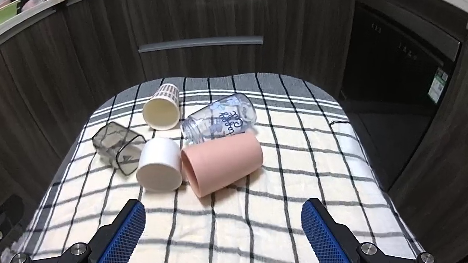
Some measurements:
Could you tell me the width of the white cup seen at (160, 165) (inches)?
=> about 2.4 in
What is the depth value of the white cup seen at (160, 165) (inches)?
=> about 12.1 in
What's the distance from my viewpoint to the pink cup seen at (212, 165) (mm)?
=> about 302 mm
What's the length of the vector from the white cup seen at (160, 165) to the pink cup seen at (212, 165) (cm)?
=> about 7.2 cm
